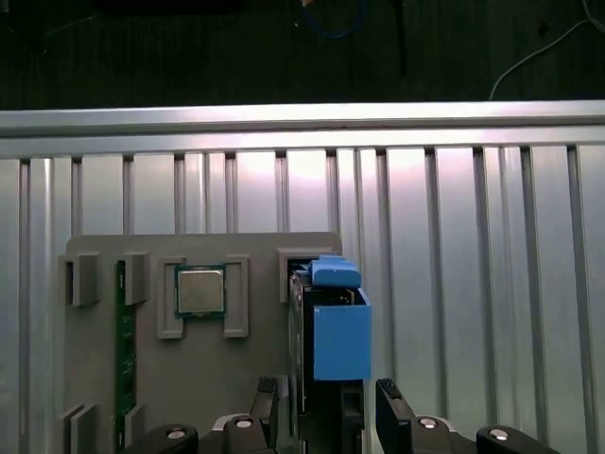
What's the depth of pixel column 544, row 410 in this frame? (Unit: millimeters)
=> Close to 290 millimeters.
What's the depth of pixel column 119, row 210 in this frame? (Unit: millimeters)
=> Close to 283 millimeters.
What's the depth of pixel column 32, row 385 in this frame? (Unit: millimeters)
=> Close to 275 millimeters.
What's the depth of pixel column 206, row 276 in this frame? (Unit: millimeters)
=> Close to 265 millimeters.
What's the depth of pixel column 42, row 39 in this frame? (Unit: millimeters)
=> Close to 1089 millimeters.
